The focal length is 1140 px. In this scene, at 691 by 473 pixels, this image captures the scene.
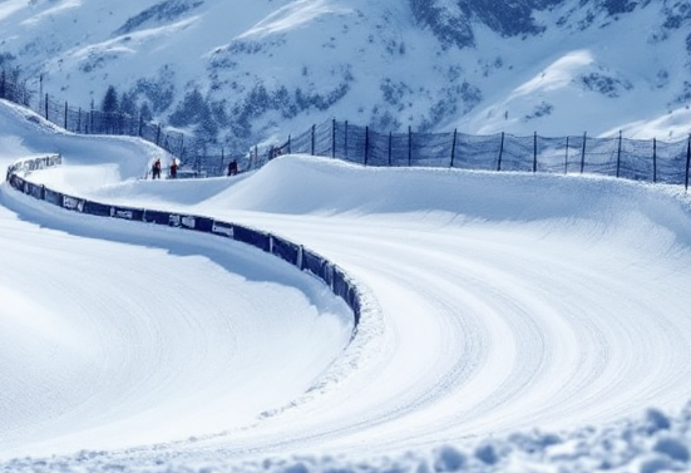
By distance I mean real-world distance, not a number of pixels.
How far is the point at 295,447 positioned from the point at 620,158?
2550 cm

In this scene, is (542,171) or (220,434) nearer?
(220,434)

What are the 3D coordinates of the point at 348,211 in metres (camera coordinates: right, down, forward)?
(0.07, -0.90, 40.86)

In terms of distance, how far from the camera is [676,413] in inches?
351

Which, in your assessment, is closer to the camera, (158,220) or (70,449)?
(70,449)

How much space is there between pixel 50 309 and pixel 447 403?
42.1ft

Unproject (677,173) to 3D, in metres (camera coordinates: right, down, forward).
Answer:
(10.05, -1.91, 35.11)

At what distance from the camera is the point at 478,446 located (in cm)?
897

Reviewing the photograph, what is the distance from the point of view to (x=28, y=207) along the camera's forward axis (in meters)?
46.3

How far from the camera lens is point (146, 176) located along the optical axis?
62500 mm

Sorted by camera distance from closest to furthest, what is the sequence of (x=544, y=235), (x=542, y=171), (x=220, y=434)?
1. (x=220, y=434)
2. (x=544, y=235)
3. (x=542, y=171)

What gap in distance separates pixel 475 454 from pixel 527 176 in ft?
92.8

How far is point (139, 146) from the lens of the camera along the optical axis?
67051mm

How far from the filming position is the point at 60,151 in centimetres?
6701

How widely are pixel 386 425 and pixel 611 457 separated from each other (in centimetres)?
865

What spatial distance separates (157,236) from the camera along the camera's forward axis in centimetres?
3671

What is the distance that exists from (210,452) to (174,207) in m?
35.7

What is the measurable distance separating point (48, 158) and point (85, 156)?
19.6 ft

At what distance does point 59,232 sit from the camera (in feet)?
130

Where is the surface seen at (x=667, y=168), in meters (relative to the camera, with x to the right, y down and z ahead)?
(10.90, -2.30, 39.25)

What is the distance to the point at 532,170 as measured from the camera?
4170 cm

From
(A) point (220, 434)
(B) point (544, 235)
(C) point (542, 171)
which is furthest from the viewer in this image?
(C) point (542, 171)
